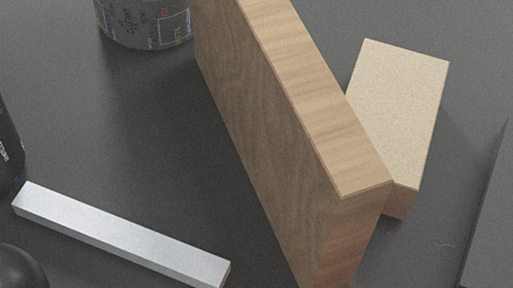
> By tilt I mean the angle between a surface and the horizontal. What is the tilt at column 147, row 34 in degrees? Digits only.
90
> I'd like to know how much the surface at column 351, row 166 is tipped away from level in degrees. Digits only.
0
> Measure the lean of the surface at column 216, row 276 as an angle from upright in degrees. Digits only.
90
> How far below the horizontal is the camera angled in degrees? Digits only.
57
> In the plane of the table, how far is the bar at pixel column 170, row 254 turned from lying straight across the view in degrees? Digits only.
22
